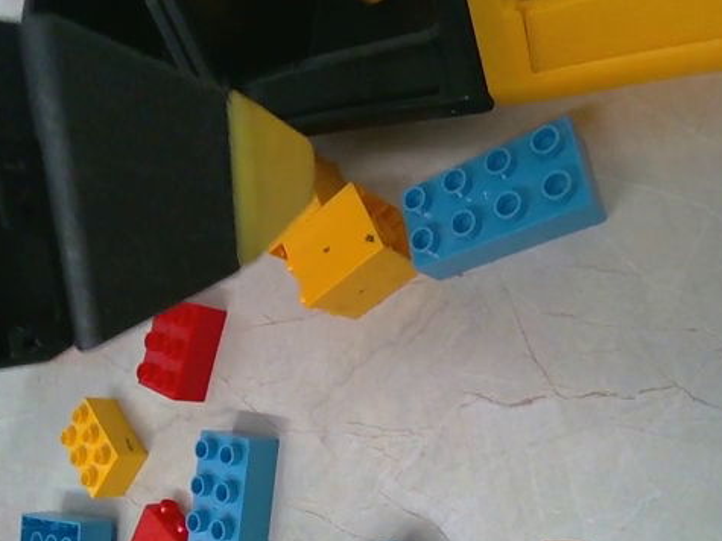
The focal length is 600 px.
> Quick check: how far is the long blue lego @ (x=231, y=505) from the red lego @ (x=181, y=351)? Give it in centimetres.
roughly 7.9 cm
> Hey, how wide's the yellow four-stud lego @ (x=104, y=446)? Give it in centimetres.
roughly 3.7 cm
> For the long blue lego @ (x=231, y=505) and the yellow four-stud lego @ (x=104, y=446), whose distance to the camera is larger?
the yellow four-stud lego
